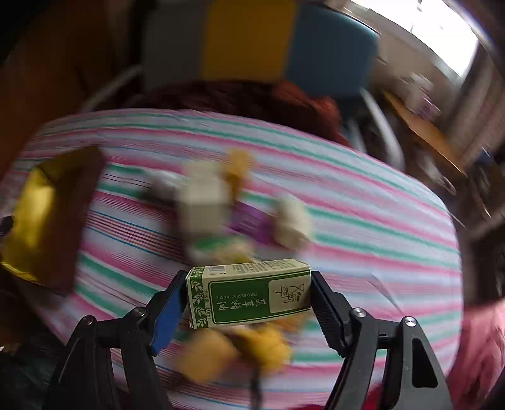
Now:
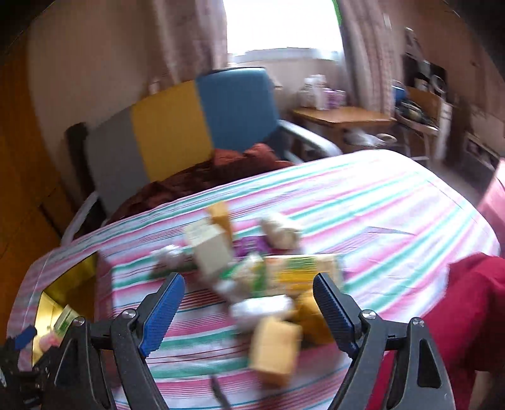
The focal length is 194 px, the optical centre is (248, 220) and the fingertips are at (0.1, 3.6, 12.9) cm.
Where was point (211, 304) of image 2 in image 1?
[176, 260]
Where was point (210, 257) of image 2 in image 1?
[198, 218]
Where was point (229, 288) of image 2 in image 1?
[200, 260]
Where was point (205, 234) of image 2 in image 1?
[204, 190]
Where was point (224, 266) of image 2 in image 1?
[207, 233]
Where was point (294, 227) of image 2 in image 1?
[305, 233]
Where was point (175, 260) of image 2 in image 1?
[167, 193]
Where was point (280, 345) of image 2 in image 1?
[206, 361]
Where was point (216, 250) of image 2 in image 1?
[207, 214]
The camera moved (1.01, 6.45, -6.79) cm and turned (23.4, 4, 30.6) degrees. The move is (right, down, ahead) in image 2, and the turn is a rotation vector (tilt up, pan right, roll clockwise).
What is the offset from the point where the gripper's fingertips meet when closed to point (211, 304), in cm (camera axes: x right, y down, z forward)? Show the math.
In image 1: (176, 260)
Lens distortion: small
Corrected for the turn = (176, 260) rotated by (-23.4, -4, -30.6) degrees = (205, 403)
Shift in y = 403 − 304 = 99 px
Pixels from centre = 403 − 220 = 183 px
Depth = (focal length × move down − pixels from centre × move ahead) / shift = (194 × 6.45 − 183 × (-6.79)) / 99 = (1251.3 − (-1242.57)) / 99 = 2493.87 / 99 = 25.2 cm
Right of the camera ≈ -5.2 cm
Down from the camera ≈ 11.8 cm
Offset = (right, down, depth) − fingertips = (-5.2, 11.8, 25.2) − (0.1, 3.6, 12.9) = (-5.3, 8.2, 12.3) cm
Between the fingers? no
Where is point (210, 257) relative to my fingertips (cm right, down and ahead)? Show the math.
In image 1: (198, 218)
Lens distortion: small
Corrected for the turn = (198, 218) rotated by (-23.4, -4, -30.6) degrees = (207, 333)
Shift in y = 333 − 257 = 76 px
Pixels from centre = 333 − 220 = 113 px
Depth = (focal length × move down − pixels from centre × move ahead) / shift = (194 × 6.45 − 113 × (-6.79)) / 76 = (1251.3 − (-767.27)) / 76 = 2018.57 / 76 = 26.6 cm
Right of the camera ≈ -5.4 cm
Down from the camera ≈ 5.3 cm
Offset = (right, down, depth) − fingertips = (-5.4, 5.3, 26.6) − (0.1, 3.6, 12.9) = (-5.5, 1.7, 13.7) cm
Between the fingers? no
